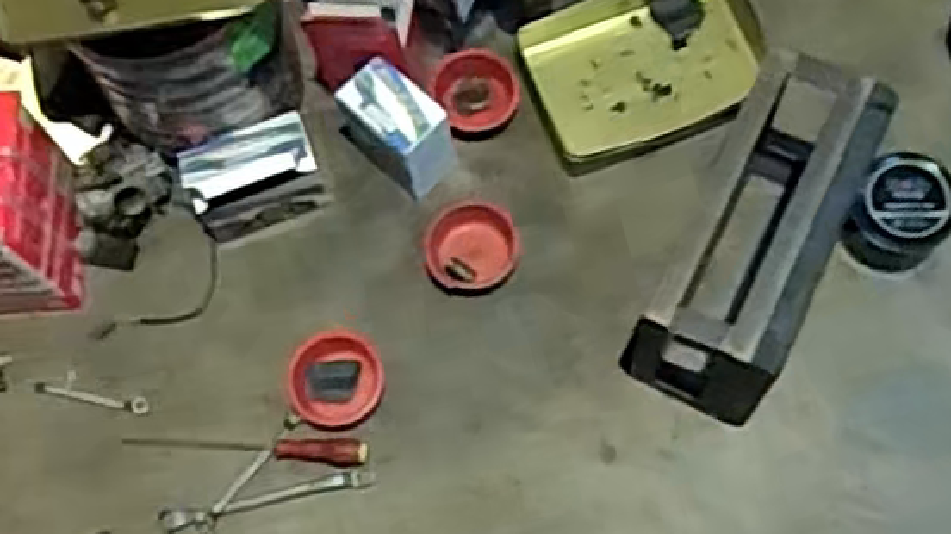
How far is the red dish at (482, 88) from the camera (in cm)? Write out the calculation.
Opposite edges: (475, 47), (475, 139)
Real size ≈ 12.7 cm
Apparent size = 139 − 47 = 92 px
Focal length ≈ 1090 px
Depth = focal length × real size ÷ apparent size = 1090 × 12.7 ÷ 92 = 150.5 cm
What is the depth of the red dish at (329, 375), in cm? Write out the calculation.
Opposite edges: (335, 330), (335, 432)
Real size ≈ 12.6 cm
Apparent size = 432 − 330 = 102 px
Depth = focal length × real size ÷ apparent size = 1090 × 12.6 ÷ 102 = 134.6 cm
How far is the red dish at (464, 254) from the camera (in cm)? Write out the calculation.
Opposite edges: (421, 248), (519, 248)
Real size ≈ 12.4 cm
Apparent size = 519 − 421 = 98 px
Depth = focal length × real size ÷ apparent size = 1090 × 12.4 ÷ 98 = 137.9 cm
